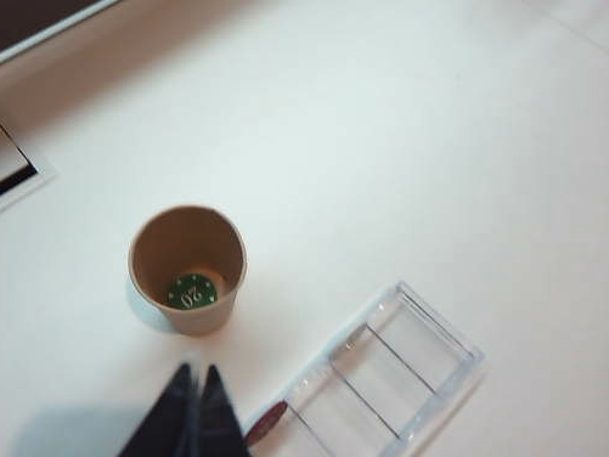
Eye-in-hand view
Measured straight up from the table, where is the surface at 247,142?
About 0 millimeters

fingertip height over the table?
About 317 millimeters

